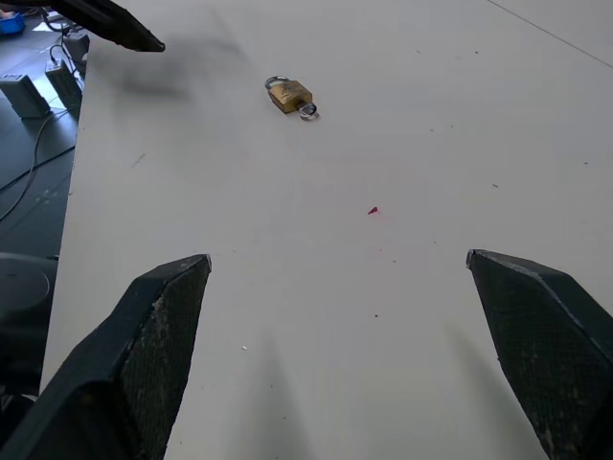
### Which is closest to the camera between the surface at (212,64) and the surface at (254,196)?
the surface at (254,196)

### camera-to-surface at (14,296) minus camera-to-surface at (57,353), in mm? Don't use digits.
one hundred forty-six millimetres

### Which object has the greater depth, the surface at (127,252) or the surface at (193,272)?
the surface at (127,252)

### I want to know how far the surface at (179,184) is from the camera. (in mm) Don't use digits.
two hundred twenty-five millimetres

